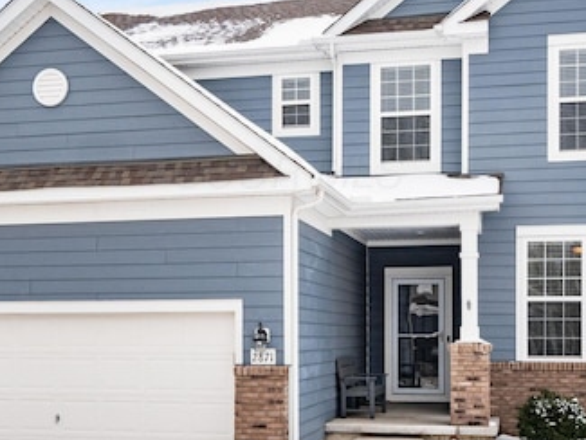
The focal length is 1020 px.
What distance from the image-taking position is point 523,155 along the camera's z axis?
50.0 ft

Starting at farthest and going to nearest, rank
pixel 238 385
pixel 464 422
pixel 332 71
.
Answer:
pixel 332 71 → pixel 464 422 → pixel 238 385

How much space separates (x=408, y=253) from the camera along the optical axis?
17.1 metres

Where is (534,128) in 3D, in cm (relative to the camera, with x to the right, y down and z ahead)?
(361, -136, 1520)

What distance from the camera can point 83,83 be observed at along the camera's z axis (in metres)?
12.8

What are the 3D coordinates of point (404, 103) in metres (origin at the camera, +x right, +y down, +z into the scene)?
(1.78, -1.85, 16.14)

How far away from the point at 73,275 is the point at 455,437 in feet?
18.2

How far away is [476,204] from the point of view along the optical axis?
555 inches

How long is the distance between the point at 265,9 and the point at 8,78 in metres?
7.35

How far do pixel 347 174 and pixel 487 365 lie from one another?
151 inches

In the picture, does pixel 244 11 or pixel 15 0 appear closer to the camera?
pixel 15 0

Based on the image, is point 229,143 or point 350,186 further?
point 350,186

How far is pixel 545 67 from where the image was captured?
49.8 feet

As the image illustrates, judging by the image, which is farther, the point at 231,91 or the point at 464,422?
the point at 231,91

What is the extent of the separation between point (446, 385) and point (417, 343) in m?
0.83

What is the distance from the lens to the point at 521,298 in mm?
15080

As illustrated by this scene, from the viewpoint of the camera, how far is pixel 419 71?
16.2 metres

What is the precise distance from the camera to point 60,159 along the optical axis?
1292 centimetres

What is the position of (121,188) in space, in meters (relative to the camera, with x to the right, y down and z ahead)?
(-2.02, -0.37, 12.02)

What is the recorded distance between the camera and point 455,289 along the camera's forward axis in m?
17.0

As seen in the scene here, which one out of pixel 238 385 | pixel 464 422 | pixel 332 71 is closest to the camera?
pixel 238 385

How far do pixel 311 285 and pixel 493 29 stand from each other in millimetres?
5205

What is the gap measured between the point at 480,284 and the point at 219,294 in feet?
15.8
